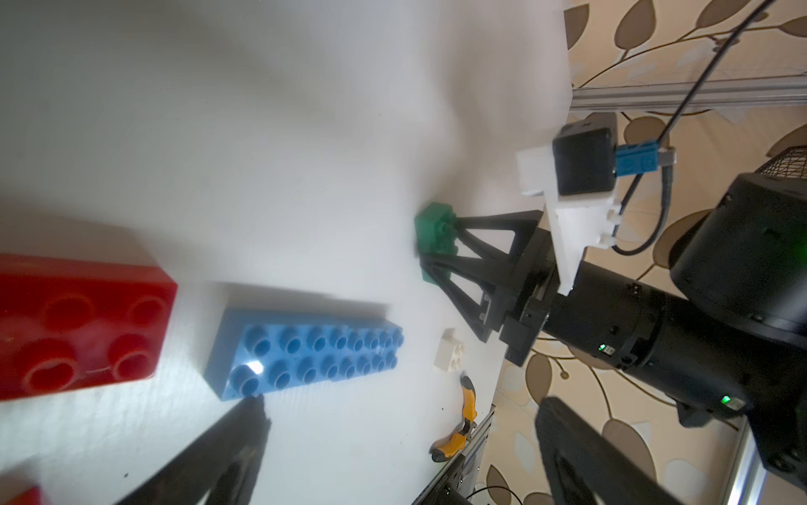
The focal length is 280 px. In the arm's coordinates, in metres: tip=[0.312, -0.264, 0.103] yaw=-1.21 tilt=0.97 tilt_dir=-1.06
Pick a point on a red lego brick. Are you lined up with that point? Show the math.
Red lego brick: at (85, 314)
Where the gripper would land, going straight down: (286, 338)
Error right in the picture: about -0.055 m
Error up in the picture: about 0.039 m
Picture right, in the arm's axes = (cos(yaw), sin(yaw)) = (cos(-1.21), sin(-1.21)) = (0.353, -0.936)
Picture up, in the arm's axes = (-sin(yaw), cos(yaw)) = (0.936, 0.353)
Move = error right * picture right + error up * picture up = -0.055 * (0.353, -0.936) + 0.039 * (0.936, 0.353) = (0.017, 0.065) m
Target = tip + move = (0.312, -0.264) + (0.017, 0.065) = (0.329, -0.199) m
Length of the move = sqrt(0.017^2 + 0.065^2) = 0.067 m
Lined up (within 0.02 m)? 0.067 >= 0.02, so no
